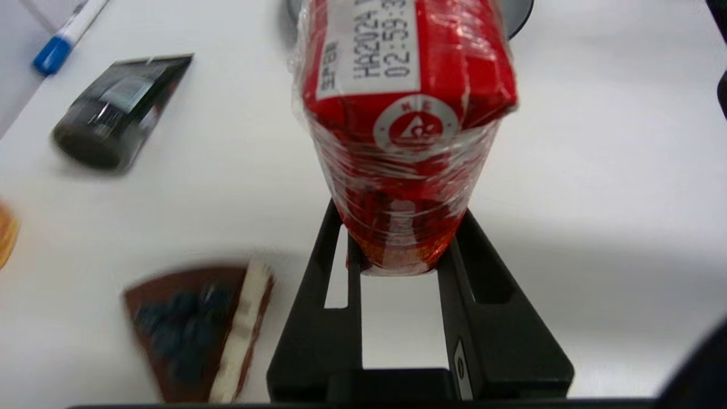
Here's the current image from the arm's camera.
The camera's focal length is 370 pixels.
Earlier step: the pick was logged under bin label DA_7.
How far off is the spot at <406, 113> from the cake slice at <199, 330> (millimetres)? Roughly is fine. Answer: 178 millimeters
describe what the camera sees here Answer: A black gripper holds a red carton in clear plastic wrap above a white surface, with a wedge of berry-topped cake, a black tube and a blue-and-white pen-like item to the left.
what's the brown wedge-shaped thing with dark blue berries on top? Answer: It looks like a slice of cake, possibly a toy one.
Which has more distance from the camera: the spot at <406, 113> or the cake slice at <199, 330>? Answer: the cake slice
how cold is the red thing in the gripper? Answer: Can't tell its temperature from a photo.
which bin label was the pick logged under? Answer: DA_7
